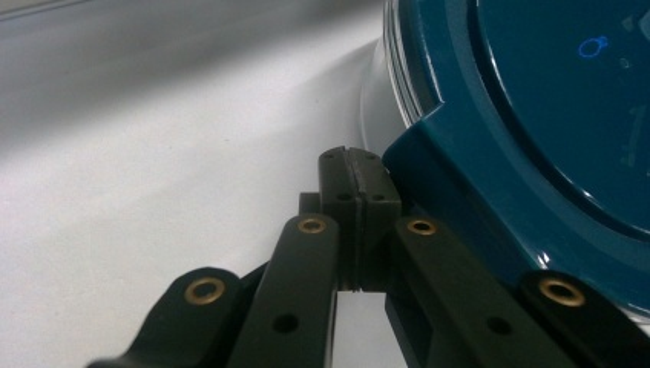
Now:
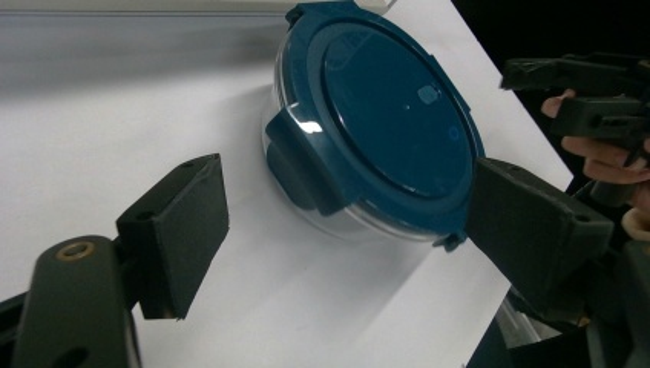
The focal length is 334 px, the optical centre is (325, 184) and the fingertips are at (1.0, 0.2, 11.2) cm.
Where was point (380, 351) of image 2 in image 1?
out of view
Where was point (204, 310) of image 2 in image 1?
out of view
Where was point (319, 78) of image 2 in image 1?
[468, 32]
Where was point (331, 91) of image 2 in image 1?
[492, 52]
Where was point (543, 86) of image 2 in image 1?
out of view
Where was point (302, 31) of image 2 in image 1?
out of view
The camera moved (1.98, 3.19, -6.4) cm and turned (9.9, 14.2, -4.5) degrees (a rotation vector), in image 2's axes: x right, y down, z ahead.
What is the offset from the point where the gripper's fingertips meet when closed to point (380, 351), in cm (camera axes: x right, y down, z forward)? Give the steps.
Match in image 1: out of view, so can't triangulate
Estimated depth ≈ 19.5 cm
Right of the camera ≈ 3.3 cm
Down from the camera ≈ 9.9 cm
Offset = (right, down, depth) - fingertips = (3.3, 9.9, 19.5) - (1.0, 0.2, 11.2) = (2.3, 9.7, 8.3) cm
Between the fingers? no
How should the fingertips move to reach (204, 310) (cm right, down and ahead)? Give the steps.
Match in image 1: out of view, so can't triangulate
Estimated depth ≈ 15.3 cm
Right of the camera = (x - centre x) × depth / focal length = (204 - 325) × 15.3 / 334 = -5.5 cm
Down from the camera = (y - centre y) × depth / focal length = (310 - 184) × 15.3 / 334 = 5.8 cm
Offset = (right, down, depth) - fingertips = (-5.5, 5.8, 15.3) - (1.0, 0.2, 11.2) = (-6.5, 5.6, 4.1) cm
Between the fingers? no
